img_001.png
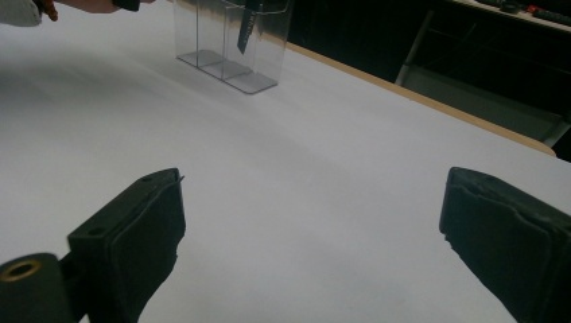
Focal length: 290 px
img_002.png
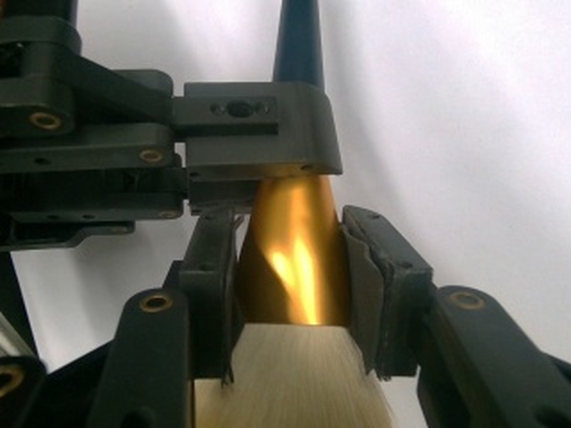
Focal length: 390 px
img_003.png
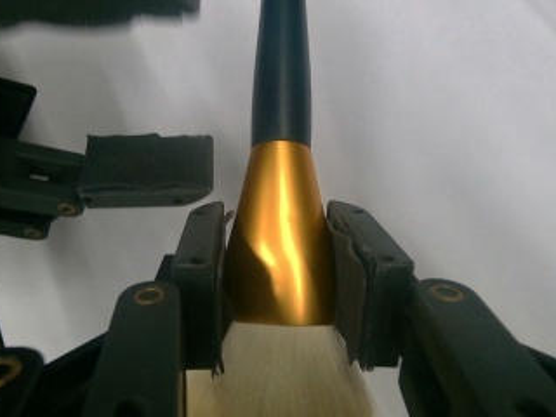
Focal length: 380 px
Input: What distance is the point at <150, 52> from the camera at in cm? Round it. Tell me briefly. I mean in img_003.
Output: It's roughly 18cm from the lens.
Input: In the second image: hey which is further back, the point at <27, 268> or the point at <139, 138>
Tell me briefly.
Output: That would be the point at <27, 268>.
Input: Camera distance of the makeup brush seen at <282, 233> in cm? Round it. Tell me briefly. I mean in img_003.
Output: It's roughly 9cm from the lens.
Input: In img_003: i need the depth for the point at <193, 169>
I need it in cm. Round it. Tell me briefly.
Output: About 12cm from the camera.
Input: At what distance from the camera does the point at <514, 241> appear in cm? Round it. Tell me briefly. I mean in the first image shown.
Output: Maybe 6cm.
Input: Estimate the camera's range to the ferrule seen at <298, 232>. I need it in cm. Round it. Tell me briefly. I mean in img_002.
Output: Somewhere near 9cm.
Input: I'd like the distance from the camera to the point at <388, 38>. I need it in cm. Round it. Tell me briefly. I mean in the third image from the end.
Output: 158cm or so.
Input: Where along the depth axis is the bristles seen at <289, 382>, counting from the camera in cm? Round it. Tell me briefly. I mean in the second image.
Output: 7cm, roughly.
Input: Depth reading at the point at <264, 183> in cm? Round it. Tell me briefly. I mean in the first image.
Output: Approximately 22cm.
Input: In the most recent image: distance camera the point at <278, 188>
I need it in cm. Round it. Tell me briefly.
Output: The camera is 9cm from the point at <278, 188>.
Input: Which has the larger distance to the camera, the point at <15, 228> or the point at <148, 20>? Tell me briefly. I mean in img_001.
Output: The point at <148, 20>, it's more distant.
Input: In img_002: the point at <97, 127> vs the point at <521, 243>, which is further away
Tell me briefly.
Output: That's the point at <521, 243>.
